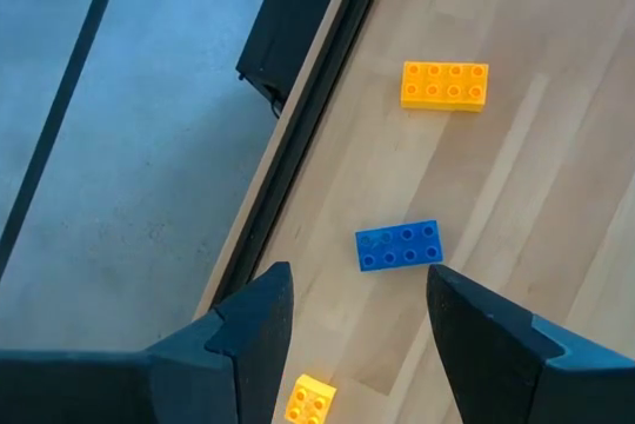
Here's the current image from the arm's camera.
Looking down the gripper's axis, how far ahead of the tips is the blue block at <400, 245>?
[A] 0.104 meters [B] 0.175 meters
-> [B] 0.175 meters
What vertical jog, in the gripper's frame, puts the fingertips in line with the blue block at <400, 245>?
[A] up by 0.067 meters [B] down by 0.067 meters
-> [B] down by 0.067 meters
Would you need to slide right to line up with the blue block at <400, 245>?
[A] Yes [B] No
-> [A] Yes
